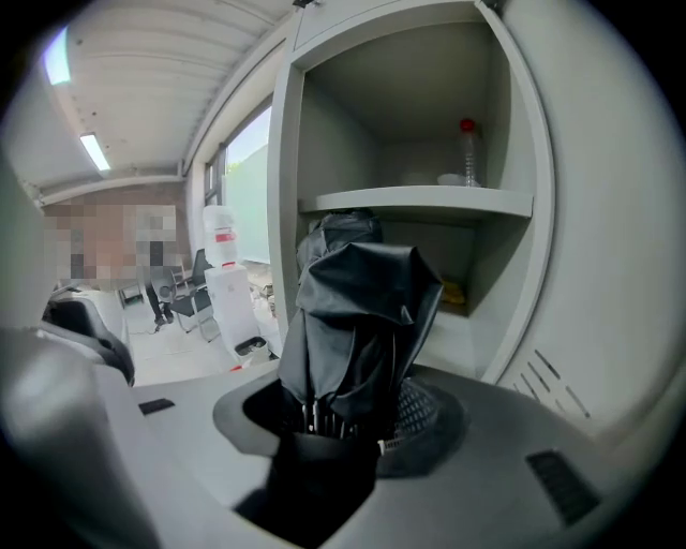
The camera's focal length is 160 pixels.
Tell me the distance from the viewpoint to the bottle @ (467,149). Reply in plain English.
0.253 m, roughly.
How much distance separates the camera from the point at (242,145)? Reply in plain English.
It's about 1.528 m away.
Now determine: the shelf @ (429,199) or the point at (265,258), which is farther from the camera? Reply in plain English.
The point at (265,258), I'd say.
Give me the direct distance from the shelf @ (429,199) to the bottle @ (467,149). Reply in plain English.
Roughly 0.306 m in a straight line.
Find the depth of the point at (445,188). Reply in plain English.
Somewhere near 0.128 m.
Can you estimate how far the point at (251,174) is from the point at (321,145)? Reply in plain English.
1.852 m
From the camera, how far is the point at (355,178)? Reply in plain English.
Close to 0.314 m.
